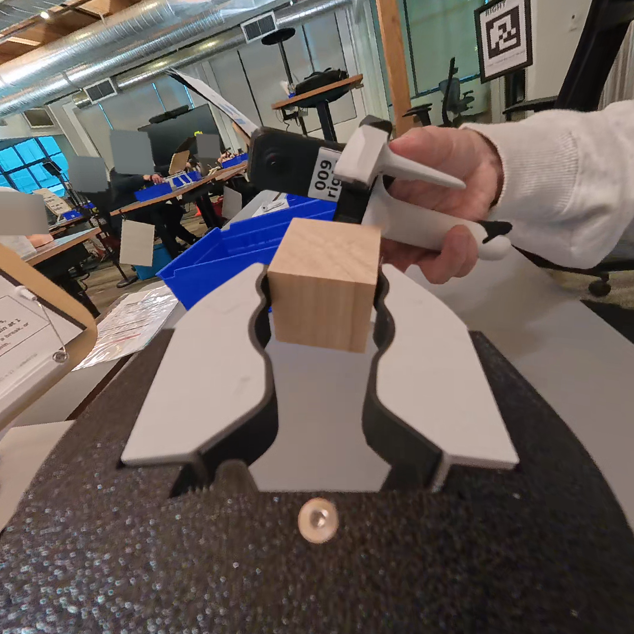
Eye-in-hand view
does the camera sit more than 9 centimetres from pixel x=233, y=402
Nope
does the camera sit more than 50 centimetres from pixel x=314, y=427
Nope
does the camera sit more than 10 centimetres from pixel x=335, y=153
Yep
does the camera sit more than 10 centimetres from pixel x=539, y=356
Yep
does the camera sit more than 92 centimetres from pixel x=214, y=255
Nope
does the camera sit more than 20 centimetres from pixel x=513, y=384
Nope
